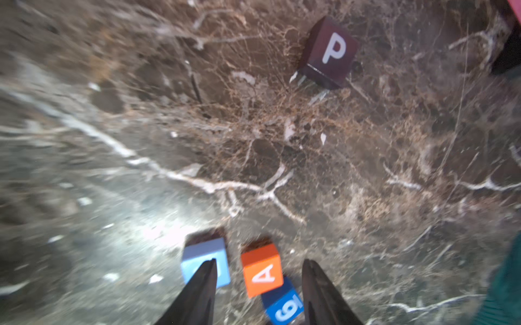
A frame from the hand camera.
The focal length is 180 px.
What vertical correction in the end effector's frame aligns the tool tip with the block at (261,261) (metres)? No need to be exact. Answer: Move 0.04m down.
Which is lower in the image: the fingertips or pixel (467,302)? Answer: In the image, pixel (467,302) appears lower than the fingertips.
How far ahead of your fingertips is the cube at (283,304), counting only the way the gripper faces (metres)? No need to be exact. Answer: 0.03m in the pointing direction.
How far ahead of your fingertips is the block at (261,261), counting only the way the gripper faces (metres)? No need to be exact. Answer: 0.03m in the pointing direction.
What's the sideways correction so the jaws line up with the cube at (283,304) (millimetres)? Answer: About 21mm right, I think.
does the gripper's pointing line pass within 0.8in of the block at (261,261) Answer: nope
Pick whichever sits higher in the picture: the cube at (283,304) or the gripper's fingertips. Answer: In the picture, the gripper's fingertips appear higher than the cube at (283,304).
